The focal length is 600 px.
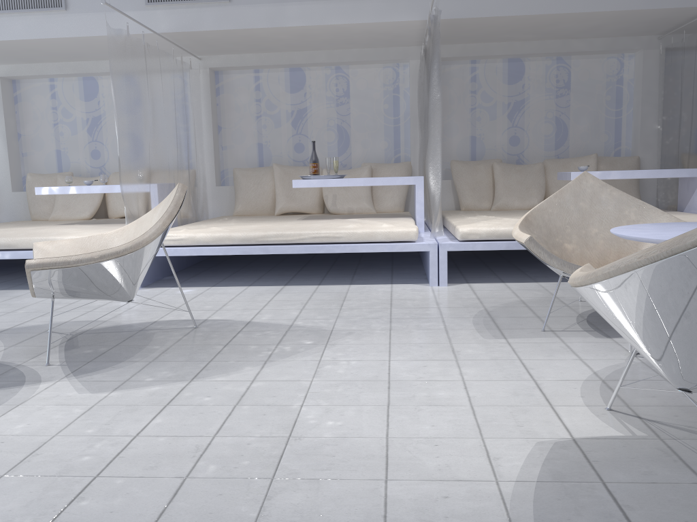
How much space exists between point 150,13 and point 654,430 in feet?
16.0

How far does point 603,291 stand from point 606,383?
826 mm

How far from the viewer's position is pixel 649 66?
5.73 metres

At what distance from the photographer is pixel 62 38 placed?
16.9ft

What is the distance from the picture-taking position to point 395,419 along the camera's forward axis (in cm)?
191

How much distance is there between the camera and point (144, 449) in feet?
5.73

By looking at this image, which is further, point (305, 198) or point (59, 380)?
point (305, 198)

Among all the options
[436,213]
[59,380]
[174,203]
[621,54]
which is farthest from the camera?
[621,54]

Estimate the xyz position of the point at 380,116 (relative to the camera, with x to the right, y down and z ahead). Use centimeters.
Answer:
(32, -148, 618)

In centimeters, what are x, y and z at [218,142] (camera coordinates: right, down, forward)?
(-136, -124, 631)

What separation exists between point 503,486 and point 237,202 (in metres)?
4.94

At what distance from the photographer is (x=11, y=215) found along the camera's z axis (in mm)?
6417

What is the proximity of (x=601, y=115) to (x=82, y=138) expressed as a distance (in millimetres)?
5377

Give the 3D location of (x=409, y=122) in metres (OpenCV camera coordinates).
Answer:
(0.62, -1.42, 6.16)

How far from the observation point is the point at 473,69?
238 inches

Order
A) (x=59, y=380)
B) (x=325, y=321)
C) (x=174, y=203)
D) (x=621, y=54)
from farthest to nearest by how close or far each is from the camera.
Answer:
1. (x=621, y=54)
2. (x=325, y=321)
3. (x=174, y=203)
4. (x=59, y=380)

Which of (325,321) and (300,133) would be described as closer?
(325,321)

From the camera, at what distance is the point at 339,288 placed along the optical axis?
13.7 feet

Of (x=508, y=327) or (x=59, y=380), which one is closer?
(x=59, y=380)

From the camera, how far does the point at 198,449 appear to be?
68.4 inches

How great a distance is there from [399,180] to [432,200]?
2.58ft

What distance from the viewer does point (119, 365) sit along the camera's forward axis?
8.40 ft

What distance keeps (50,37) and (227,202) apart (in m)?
2.13
